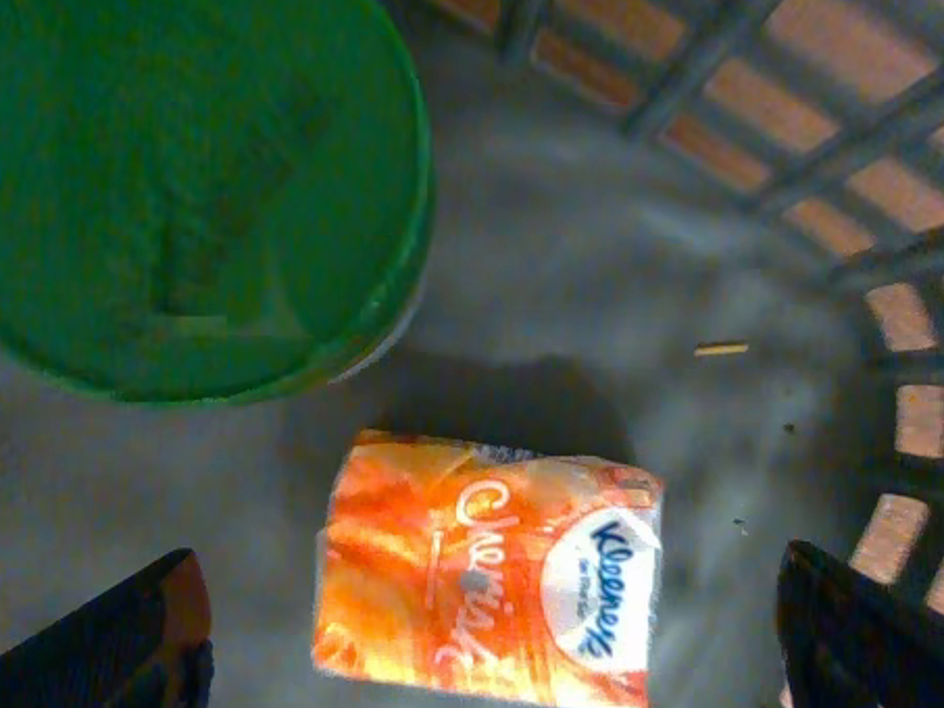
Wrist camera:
Measured from the fingertips, the orange packet at <490, 542> is 5cm away.
